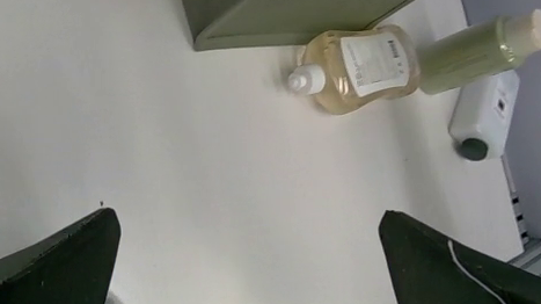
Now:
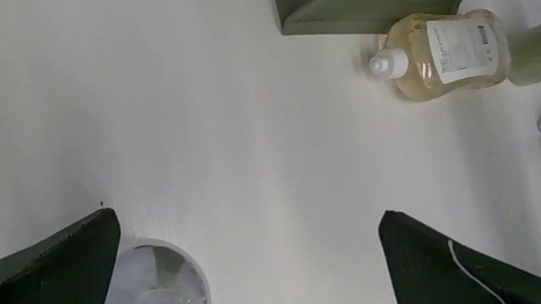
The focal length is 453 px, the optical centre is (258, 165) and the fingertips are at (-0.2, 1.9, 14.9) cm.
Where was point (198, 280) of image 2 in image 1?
out of view
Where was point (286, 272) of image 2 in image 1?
[218, 292]
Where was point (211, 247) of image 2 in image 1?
[137, 275]
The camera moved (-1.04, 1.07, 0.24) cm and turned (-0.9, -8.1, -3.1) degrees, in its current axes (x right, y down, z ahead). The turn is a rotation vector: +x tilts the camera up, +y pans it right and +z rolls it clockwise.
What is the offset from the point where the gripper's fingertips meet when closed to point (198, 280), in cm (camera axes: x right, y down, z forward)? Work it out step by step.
Same point in image 1: out of view, so can't triangulate
Depth ≈ 24.6 cm
Right of the camera = (x − centre x) × depth ÷ focal length = (198 − 258) × 24.6 ÷ 453 = -3.3 cm
Down from the camera = (y − centre y) × depth ÷ focal length = (280 − 165) × 24.6 ÷ 453 = 6.2 cm
From the fingertips = (right, down, depth) − fingertips = (-3.3, 6.2, 24.6) − (-0.2, 1.9, 14.9) = (-3.1, 4.3, 9.7) cm
Between the fingers? no
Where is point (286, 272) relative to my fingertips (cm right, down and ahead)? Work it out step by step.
Same point in image 1: (218, 292)
Lens distortion: small, but the shift is too small to rely on once the turn is undone
Depth ≈ 39.8 cm
Right of the camera = (x − centre x) × depth ÷ focal length = (286 − 258) × 39.8 ÷ 453 = 2.5 cm
Down from the camera = (y − centre y) × depth ÷ focal length = (272 − 165) × 39.8 ÷ 453 = 9.4 cm
From the fingertips = (right, down, depth) − fingertips = (2.5, 9.4, 39.8) − (-0.2, 1.9, 14.9) = (2.7, 7.5, 24.9) cm
Between the fingers? no
